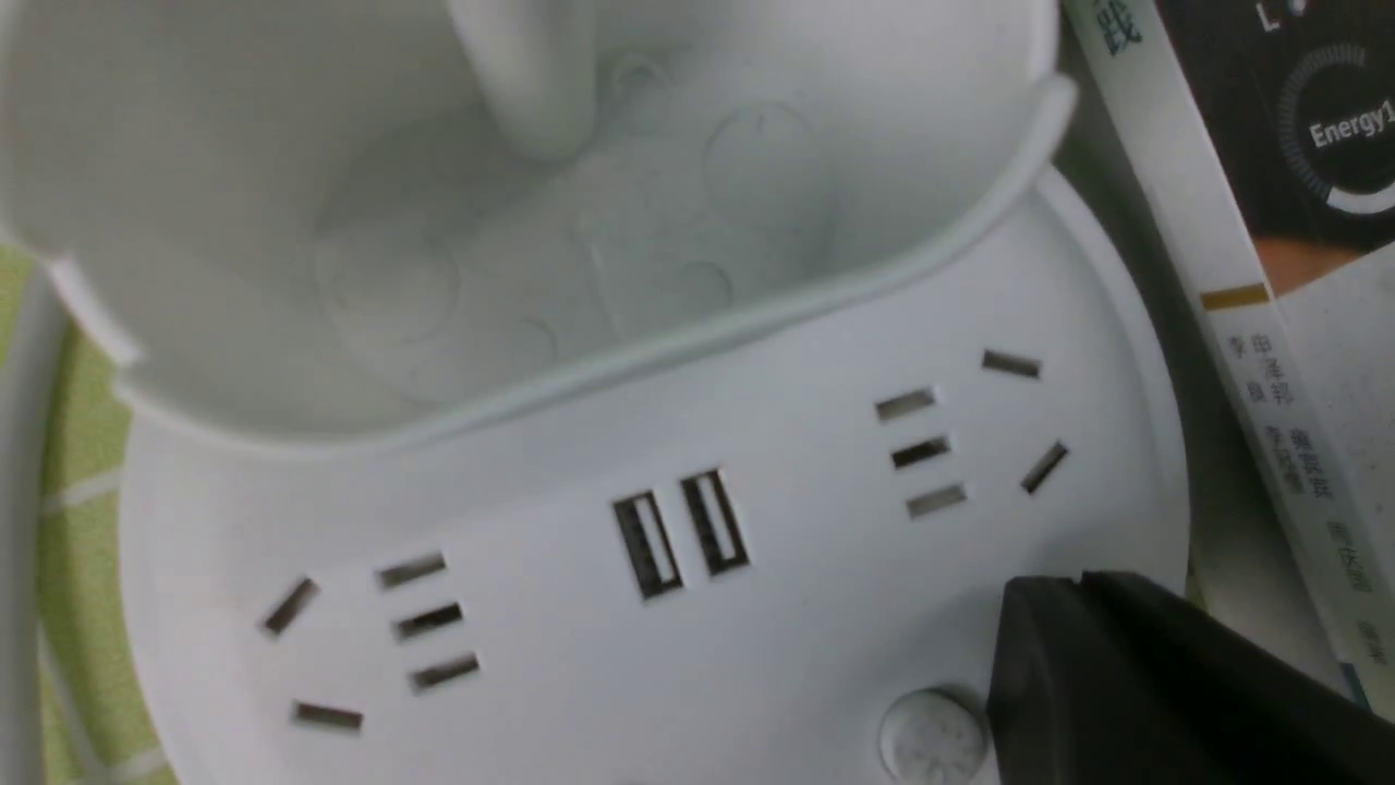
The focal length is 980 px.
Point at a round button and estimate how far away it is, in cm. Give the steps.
Pixel: (932, 744)
Opposite edges: (880, 737), (986, 737)
Size in the image = 986 - 880 = 106 px
True size ≈ 1.3 cm
Depth = focal length * true size / size in the image = 980 * 1.3 / 106 = 12.0 cm
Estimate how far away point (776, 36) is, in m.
0.113
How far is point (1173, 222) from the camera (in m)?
0.124
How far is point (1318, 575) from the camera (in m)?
0.126
